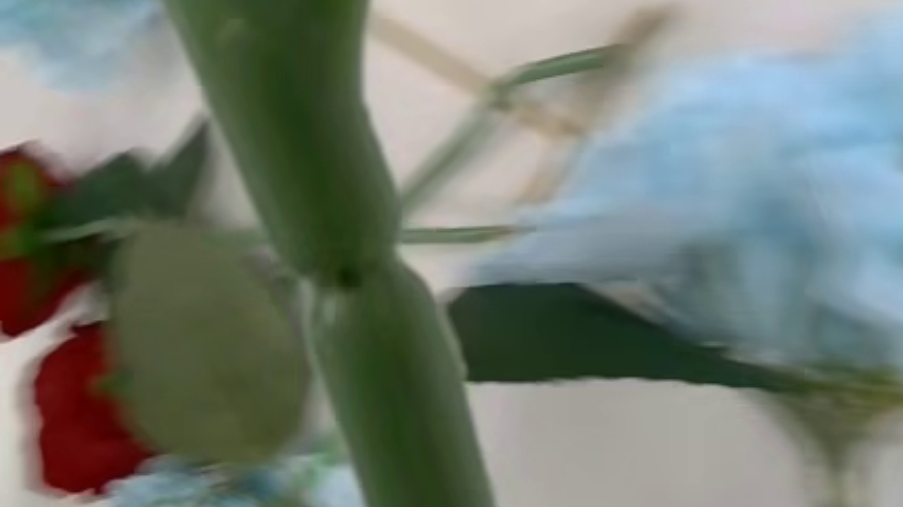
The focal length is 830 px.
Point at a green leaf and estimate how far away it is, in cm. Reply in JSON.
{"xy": [200, 353], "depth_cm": 33.5}
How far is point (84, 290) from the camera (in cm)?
42.2
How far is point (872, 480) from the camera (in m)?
0.218
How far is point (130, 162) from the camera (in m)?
0.386
